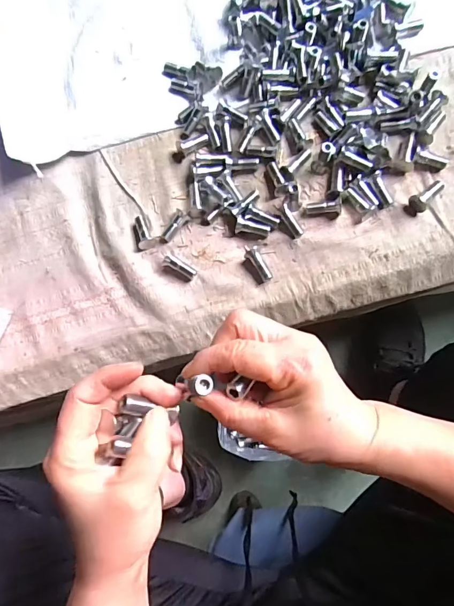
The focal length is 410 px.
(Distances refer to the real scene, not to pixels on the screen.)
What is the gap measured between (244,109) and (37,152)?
0.233 meters

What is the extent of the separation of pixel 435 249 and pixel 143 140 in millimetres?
336

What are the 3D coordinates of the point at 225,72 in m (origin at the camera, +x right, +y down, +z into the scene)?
(-0.002, -0.263, 0.469)

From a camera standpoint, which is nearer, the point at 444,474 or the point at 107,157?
the point at 444,474

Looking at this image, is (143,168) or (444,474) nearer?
(444,474)

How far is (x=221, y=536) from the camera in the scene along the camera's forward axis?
20.66 inches

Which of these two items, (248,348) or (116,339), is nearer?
(248,348)

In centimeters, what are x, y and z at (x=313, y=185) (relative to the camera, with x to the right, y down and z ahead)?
(9.2, -12.4, 43.5)

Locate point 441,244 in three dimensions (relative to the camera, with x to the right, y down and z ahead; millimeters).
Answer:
(215, -58, 410)

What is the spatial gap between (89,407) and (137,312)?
0.204 metres

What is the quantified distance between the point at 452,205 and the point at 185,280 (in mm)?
284

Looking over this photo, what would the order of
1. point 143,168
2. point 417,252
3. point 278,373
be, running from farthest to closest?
point 143,168
point 417,252
point 278,373

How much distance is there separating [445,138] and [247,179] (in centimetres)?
21.0

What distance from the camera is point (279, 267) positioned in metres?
0.423

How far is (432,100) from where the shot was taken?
0.427m

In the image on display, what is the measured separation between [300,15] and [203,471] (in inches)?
24.52

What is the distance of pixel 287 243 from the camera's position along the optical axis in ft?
1.394

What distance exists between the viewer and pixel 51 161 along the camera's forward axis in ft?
1.518

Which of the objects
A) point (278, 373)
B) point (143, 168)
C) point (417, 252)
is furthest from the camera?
point (143, 168)

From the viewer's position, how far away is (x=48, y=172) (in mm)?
473

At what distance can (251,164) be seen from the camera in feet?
1.443

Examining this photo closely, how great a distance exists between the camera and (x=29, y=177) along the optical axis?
0.477 m

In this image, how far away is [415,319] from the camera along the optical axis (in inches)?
26.46
